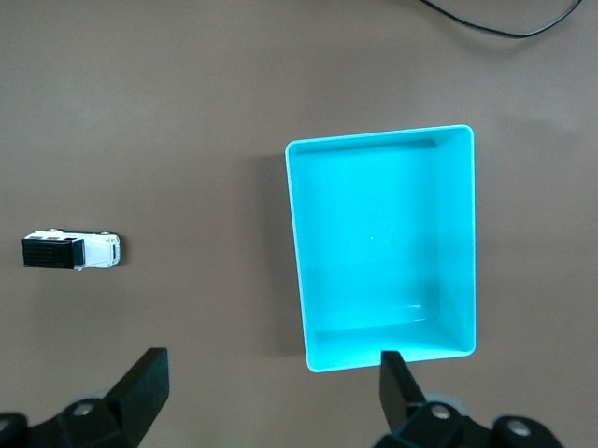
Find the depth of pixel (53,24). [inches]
Approx. 20.2 in
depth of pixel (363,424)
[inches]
Approx. 25.0 in
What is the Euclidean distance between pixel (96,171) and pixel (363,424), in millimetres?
Approx. 613 mm
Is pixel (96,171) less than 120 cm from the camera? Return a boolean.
True
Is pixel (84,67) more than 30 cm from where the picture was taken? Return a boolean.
True
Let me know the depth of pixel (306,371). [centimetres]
Approx. 61.5 cm
